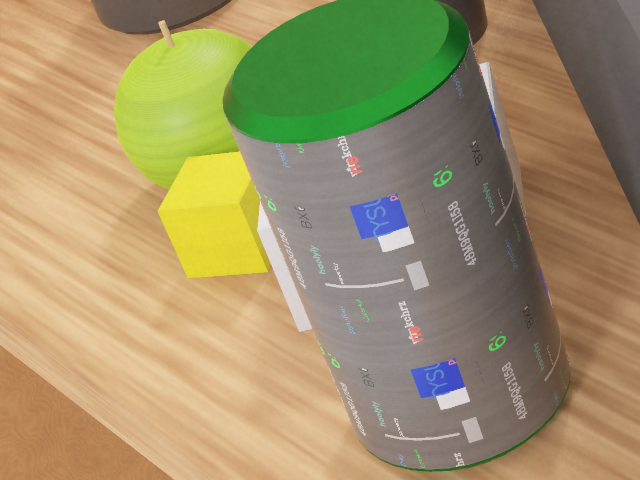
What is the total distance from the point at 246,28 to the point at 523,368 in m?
0.319

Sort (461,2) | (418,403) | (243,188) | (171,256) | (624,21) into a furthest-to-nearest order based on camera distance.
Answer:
(461,2)
(171,256)
(243,188)
(418,403)
(624,21)

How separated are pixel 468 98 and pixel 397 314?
0.196 feet

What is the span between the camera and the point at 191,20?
76.0 centimetres

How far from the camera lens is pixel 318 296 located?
450mm

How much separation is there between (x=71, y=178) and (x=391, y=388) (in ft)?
0.859

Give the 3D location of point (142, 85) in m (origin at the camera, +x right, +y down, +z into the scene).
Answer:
(-0.063, -0.055, 0.609)

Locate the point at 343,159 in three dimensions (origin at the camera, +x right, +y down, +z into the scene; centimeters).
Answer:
(0.6, -2.0, 41.4)

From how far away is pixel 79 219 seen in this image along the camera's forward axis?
65.5 cm

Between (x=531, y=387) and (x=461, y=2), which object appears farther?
(x=461, y=2)

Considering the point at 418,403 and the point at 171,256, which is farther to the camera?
the point at 171,256

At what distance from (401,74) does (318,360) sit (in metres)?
0.147

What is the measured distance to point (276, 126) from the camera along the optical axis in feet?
1.370

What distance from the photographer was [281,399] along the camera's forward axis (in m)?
0.528

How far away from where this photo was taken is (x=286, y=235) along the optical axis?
44.3cm

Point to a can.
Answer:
(402, 228)

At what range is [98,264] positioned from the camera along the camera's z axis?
0.625m

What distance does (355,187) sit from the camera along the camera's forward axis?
1.375 feet
